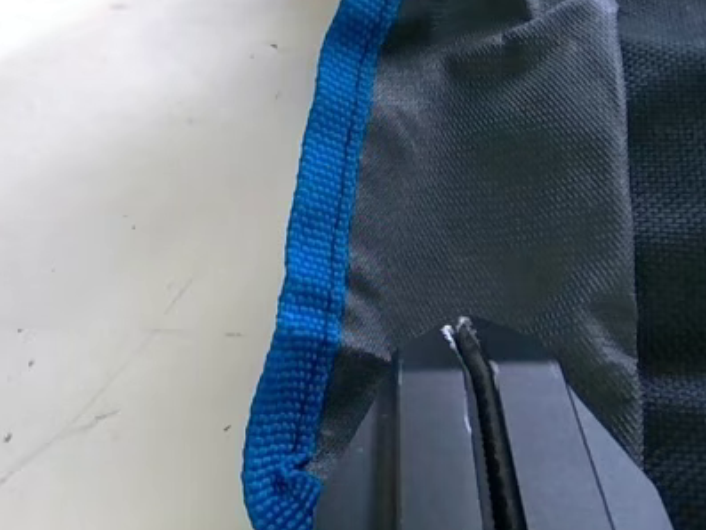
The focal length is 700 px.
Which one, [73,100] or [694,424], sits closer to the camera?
[694,424]

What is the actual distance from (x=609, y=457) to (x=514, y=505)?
1.2 cm

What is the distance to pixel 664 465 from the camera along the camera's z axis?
3.39 inches

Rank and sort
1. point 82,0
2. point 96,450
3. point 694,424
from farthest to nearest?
1. point 82,0
2. point 96,450
3. point 694,424

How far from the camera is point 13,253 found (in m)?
0.143

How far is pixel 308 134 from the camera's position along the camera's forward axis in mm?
129

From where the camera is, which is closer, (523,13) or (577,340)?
(577,340)

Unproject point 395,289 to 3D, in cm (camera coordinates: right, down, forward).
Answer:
(0.7, 0.4, 11.4)

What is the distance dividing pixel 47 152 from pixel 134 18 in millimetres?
45

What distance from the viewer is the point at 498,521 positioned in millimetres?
61

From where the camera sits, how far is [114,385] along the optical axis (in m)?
0.119

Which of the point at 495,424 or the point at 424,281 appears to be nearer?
the point at 495,424

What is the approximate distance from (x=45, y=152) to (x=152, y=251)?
0.146 ft

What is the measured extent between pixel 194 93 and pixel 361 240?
63 millimetres

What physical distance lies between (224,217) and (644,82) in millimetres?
81

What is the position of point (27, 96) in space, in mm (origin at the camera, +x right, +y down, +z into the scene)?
(-77, -40, 171)

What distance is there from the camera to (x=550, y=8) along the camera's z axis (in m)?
0.139

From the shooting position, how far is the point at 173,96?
159 millimetres

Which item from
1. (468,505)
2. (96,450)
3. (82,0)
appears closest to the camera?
(468,505)

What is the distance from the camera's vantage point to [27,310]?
133 mm

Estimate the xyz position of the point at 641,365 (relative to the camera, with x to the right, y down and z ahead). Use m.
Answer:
(0.041, 0.014, 0.097)

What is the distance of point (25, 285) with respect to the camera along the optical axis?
0.137m

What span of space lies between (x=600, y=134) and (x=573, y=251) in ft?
0.075
